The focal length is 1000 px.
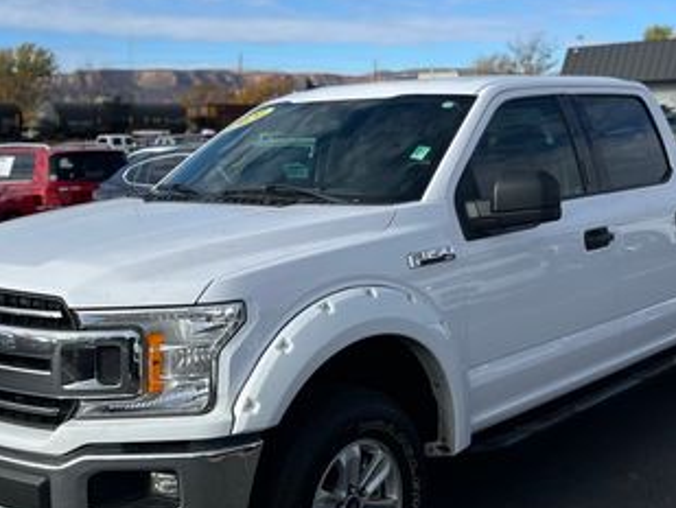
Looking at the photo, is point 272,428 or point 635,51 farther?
point 635,51

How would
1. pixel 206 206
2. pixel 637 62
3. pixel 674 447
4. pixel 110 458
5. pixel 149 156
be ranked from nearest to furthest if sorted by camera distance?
pixel 110 458, pixel 206 206, pixel 674 447, pixel 149 156, pixel 637 62

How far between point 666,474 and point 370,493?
6.65 ft

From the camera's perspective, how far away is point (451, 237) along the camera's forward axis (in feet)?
12.7

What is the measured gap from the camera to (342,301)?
332 cm

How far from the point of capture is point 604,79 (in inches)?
217

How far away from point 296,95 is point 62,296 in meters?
2.45

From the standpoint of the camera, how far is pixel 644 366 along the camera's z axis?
5222 mm

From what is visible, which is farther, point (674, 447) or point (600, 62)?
point (600, 62)

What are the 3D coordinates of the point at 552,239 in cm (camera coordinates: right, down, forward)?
(93, -6, 435)

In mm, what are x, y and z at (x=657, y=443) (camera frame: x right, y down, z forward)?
(1731, 1025, 5366)

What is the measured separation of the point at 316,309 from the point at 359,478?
669 mm

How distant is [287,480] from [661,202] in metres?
2.98

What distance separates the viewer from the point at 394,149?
4237 millimetres

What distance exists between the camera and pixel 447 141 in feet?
13.7

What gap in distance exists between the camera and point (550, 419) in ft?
14.2

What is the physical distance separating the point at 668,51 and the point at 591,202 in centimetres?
5568

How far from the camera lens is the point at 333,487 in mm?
3398

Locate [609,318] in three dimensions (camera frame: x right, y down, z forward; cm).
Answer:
(130, 31, 478)

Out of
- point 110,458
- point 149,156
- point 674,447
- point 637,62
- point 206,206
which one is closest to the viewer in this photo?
point 110,458

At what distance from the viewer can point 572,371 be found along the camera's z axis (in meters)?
4.53

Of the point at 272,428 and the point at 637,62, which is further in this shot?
the point at 637,62

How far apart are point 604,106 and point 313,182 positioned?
1.89 m
